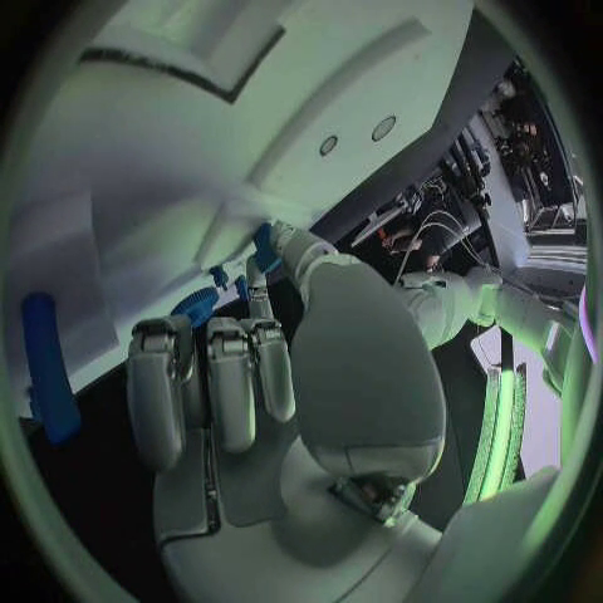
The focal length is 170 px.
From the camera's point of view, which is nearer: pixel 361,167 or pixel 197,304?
Pixel 361,167 is closer to the camera.
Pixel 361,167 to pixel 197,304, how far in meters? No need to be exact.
It's about 0.20 meters.
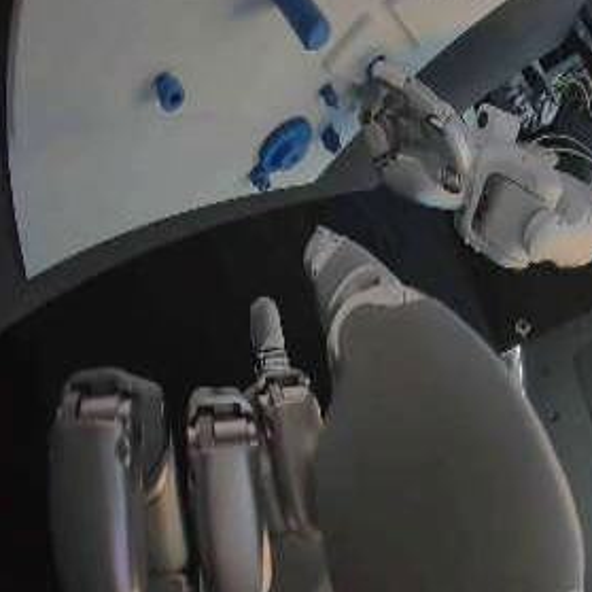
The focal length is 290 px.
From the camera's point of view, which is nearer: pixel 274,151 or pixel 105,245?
Pixel 105,245 is closer to the camera.
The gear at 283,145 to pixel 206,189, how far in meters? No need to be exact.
It's about 0.08 meters.
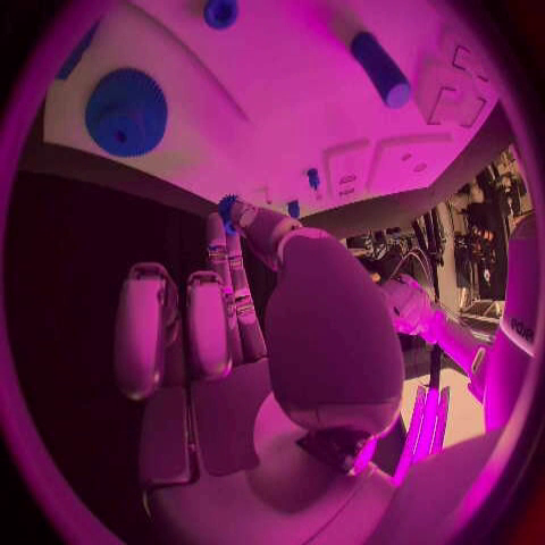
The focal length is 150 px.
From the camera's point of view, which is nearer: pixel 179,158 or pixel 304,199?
Pixel 179,158 is closer to the camera.
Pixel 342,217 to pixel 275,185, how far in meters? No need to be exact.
It's about 0.24 meters.
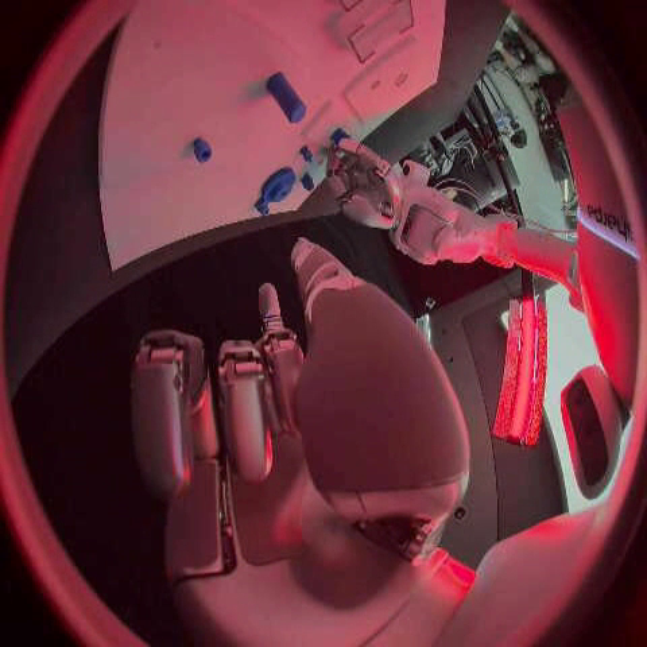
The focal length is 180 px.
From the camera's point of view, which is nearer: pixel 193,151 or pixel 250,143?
Pixel 193,151 is closer to the camera.
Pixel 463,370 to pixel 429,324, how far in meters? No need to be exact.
It's about 0.82 meters.
